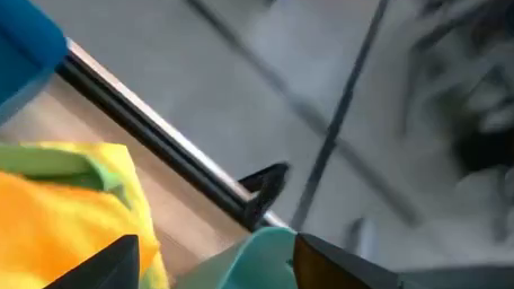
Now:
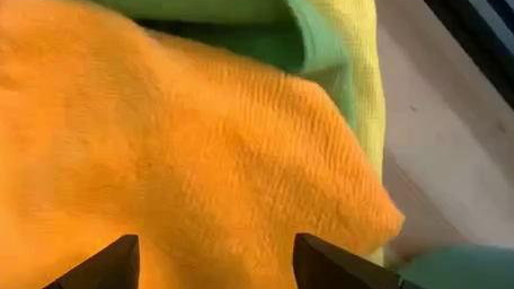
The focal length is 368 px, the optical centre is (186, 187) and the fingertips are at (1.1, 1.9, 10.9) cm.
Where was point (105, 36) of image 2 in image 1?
[9, 185]
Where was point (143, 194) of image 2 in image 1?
[40, 255]
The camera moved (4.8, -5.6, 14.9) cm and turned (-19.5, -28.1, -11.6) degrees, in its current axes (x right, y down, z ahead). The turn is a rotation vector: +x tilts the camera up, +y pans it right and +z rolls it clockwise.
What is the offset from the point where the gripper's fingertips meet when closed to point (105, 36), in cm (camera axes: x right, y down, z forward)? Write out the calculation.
In image 1: (9, 185)
Lens distortion: small
Without the rotation = (9, 185) rotated by (19.5, 28.1, 11.6) degrees = (214, 42)
Disparity in x = 214 − 105 = 109 px
Pixels from centre = 214 − 186 = 28 px
Depth = (focal length × move right − pixels from centre × move ahead) ÷ disparity = (368 × 4.8 − 28 × 14.9) ÷ 109 = (1766.4 − 417.2) ÷ 109 = 1349.2 ÷ 109 = 12.4 cm
Right of the camera = (x − centre x) × depth ÷ focal length = (105 − 186) × 12.4 ÷ 368 = -2.7 cm
Down from the camera = (y − centre y) × depth ÷ focal length = (36 − 187) × 12.4 ÷ 368 = -5.1 cm
Offset = (right, down, depth) − fingertips = (-2.7, -5.1, 12.4) − (1.1, 1.9, 10.9) = (-3.8, -7.0, 1.5) cm
Between the fingers? no
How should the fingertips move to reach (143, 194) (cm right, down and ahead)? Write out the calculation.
In image 1: (40, 255)
Lens distortion: small
Without the rotation = (40, 255) rotated by (19.5, 28.1, 11.6) degrees = (231, 116)
Disparity in x = 231 − 143 = 88 px
Pixels from centre = 231 − 186 = 45 px
Depth = (focal length × move right − pixels from centre × move ahead) ÷ disparity = (368 × 4.8 − 45 × 14.9) ÷ 88 = (1766.4 − 670.5) ÷ 88 = 1095.9 ÷ 88 = 12.5 cm
Right of the camera = (x − centre x) × depth ÷ focal length = (143 − 186) × 12.5 ÷ 368 = -1.5 cm
Down from the camera = (y − centre y) × depth ÷ focal length = (194 − 187) × 12.5 ÷ 368 = 0.2 cm
Offset = (right, down, depth) − fingertips = (-1.5, 0.2, 12.5) − (1.1, 1.9, 10.9) = (-2.6, -1.7, 1.6) cm
Between the fingers? no
